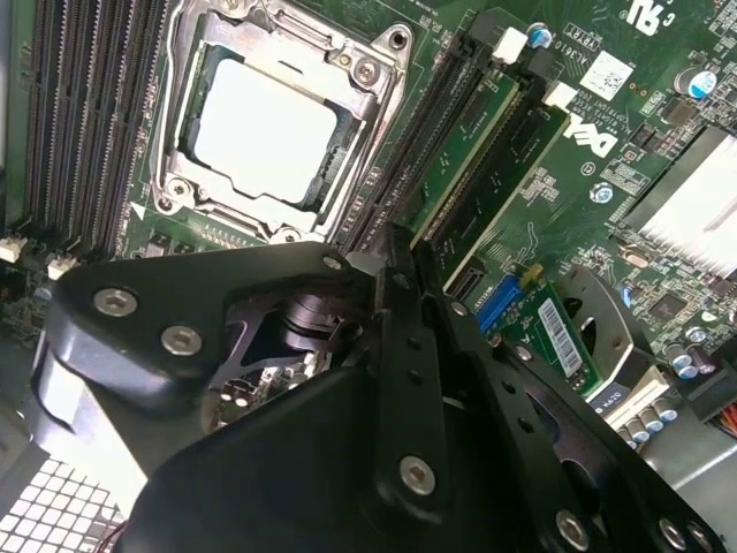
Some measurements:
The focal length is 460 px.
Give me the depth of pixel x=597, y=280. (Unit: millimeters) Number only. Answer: 150
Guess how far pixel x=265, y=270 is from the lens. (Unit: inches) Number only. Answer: 4.0
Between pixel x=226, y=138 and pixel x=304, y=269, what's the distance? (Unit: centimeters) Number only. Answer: 7.8
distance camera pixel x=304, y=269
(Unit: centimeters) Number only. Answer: 10.9
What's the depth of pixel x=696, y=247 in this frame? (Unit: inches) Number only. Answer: 6.6
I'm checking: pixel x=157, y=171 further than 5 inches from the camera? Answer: yes
